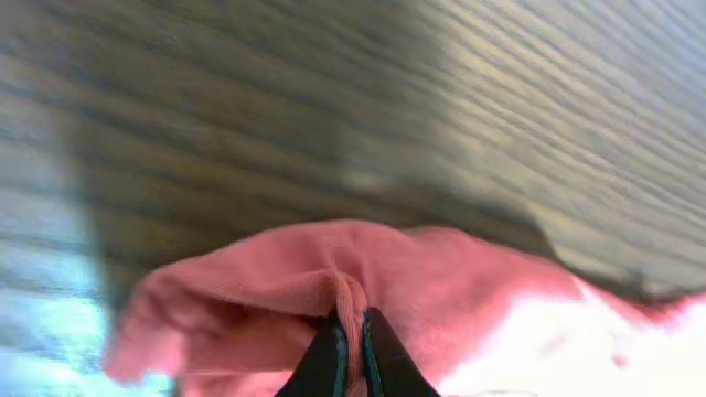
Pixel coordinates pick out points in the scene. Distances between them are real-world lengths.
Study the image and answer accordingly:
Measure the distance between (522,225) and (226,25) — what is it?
4.99 inches

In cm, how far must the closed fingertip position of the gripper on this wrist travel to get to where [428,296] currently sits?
4.0

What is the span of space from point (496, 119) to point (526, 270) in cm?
6.1

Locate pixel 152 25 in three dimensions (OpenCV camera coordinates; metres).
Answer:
(-0.048, -0.041, 0.084)

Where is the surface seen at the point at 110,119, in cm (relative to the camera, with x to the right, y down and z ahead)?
(-5.8, -1.9, 8.4)

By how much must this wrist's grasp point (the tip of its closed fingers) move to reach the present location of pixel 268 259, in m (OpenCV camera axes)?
(-0.024, -0.016, 0.008)

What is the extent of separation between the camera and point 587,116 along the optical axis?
0.485 ft

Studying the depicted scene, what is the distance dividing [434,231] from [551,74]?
75 mm

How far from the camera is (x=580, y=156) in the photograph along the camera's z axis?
151 millimetres

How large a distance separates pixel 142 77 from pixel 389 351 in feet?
0.274

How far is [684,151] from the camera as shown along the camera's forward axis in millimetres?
180

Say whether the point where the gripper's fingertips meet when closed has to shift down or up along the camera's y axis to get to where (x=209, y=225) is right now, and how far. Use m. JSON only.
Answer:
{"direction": "up", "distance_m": 0.026}

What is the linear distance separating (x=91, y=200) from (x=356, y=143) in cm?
7.1

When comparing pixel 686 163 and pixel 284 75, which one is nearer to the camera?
pixel 284 75

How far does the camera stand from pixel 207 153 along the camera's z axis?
0.094m

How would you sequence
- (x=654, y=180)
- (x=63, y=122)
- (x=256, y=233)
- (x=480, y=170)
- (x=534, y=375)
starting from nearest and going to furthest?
(x=63, y=122) < (x=256, y=233) < (x=480, y=170) < (x=534, y=375) < (x=654, y=180)

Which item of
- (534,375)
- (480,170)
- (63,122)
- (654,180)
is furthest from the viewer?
(654,180)

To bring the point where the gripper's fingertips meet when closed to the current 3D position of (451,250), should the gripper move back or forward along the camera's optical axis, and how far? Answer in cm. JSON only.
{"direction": "forward", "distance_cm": 3.4}

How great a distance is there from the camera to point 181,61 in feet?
0.287

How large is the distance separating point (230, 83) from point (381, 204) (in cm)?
5.7

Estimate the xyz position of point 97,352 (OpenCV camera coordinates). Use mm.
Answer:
(-68, 40, 93)

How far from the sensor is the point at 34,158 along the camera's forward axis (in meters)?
0.080

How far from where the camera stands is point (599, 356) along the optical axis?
0.172m

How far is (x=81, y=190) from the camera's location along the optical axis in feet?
0.278

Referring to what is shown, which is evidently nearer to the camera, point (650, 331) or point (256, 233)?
point (256, 233)

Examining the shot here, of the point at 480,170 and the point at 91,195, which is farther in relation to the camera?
the point at 480,170

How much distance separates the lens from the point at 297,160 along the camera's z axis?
4.08 inches
